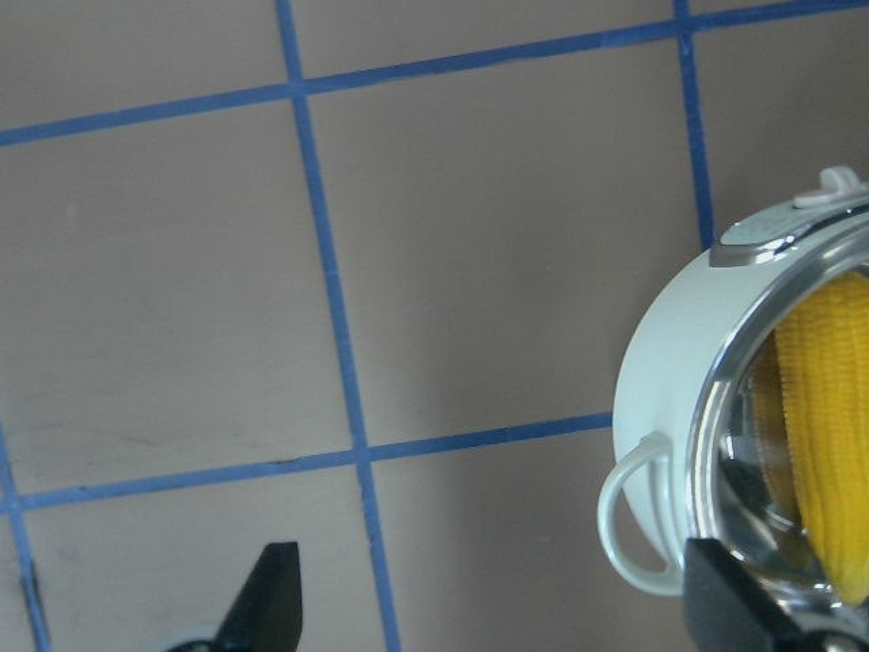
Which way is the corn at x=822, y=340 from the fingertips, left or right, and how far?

0.174 m to the right

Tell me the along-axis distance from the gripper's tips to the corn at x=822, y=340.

approx. 0.148 m

